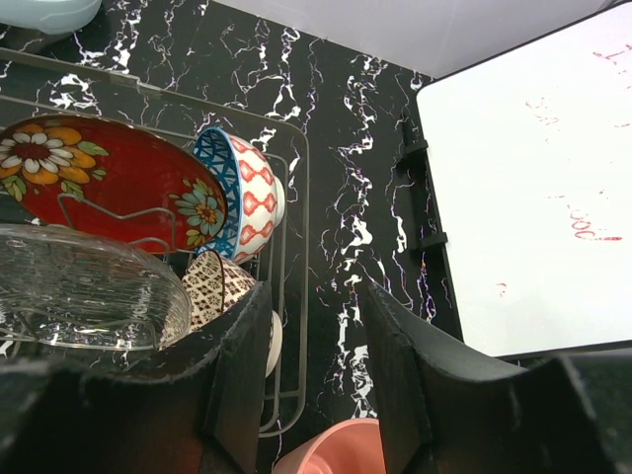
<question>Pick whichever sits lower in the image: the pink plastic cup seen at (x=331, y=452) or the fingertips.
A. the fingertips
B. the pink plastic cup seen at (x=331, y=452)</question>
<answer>B. the pink plastic cup seen at (x=331, y=452)</answer>
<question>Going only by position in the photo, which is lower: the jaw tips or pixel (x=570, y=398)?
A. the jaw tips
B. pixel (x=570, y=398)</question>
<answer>B. pixel (x=570, y=398)</answer>
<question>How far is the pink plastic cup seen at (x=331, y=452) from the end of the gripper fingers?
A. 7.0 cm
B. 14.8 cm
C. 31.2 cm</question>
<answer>B. 14.8 cm</answer>
